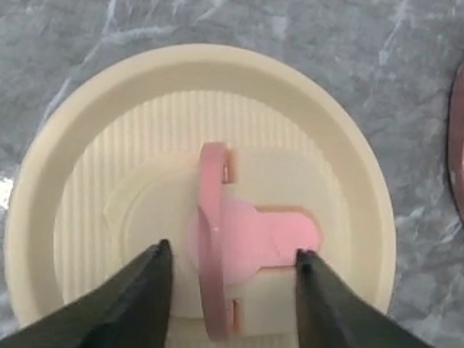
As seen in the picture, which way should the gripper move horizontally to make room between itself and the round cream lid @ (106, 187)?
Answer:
Right.
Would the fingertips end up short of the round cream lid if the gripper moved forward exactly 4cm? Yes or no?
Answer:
No.
